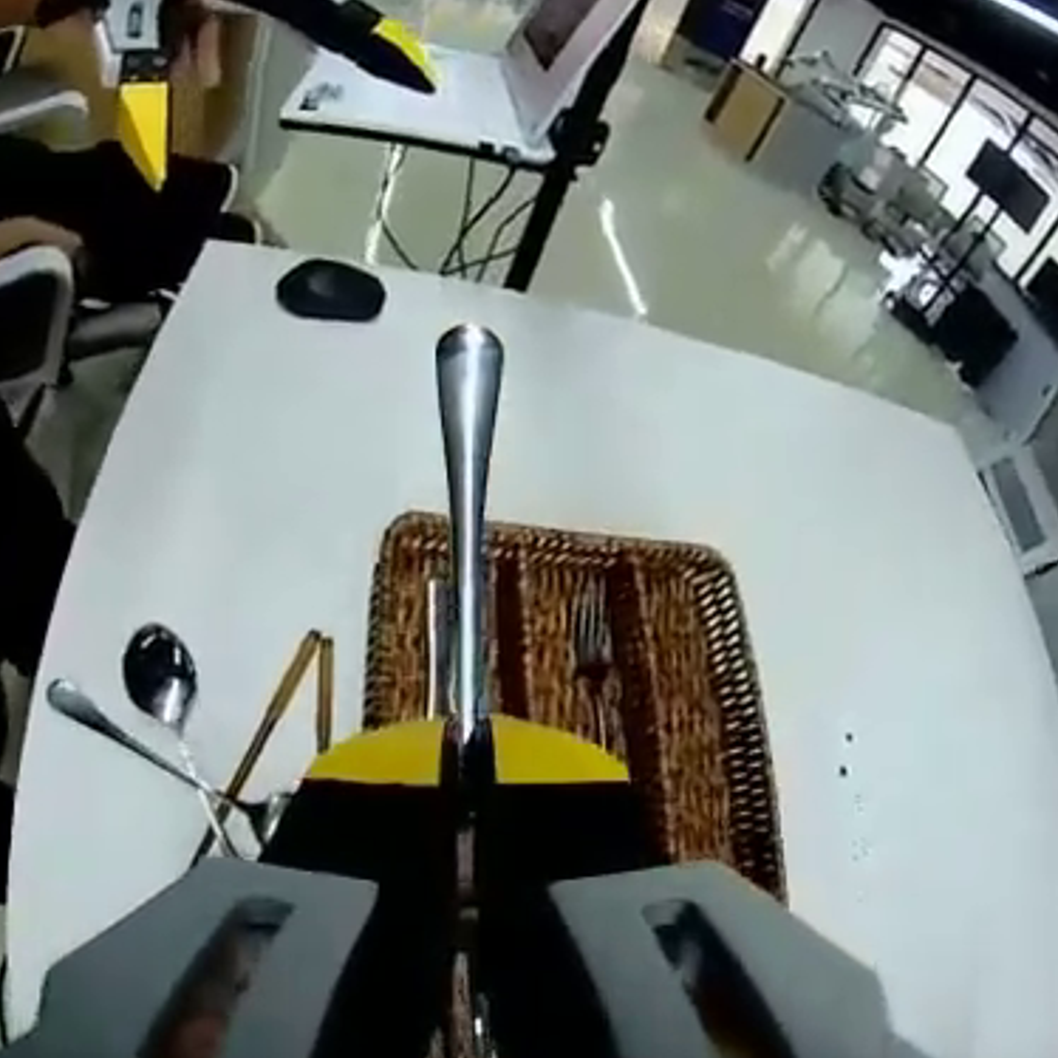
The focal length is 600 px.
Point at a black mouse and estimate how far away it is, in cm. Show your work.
Pixel: (332, 289)
Opposite edges: (275, 286), (385, 294)
Size in the image = sqrt((385 - 275)**2 + (294 - 286)**2) = 110 px
Real size ~ 10.3 cm
Depth = focal length * real size / size in the image = 600 * 10.3 / 110 = 56.2 cm
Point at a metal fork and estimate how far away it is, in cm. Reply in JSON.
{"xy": [468, 445], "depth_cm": 14.5}
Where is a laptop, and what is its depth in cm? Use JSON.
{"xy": [516, 49], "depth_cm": 64.8}
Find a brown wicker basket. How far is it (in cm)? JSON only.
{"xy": [742, 728], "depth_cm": 34.5}
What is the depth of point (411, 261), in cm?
202.0
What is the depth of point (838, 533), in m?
0.539
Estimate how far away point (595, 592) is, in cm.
41.3
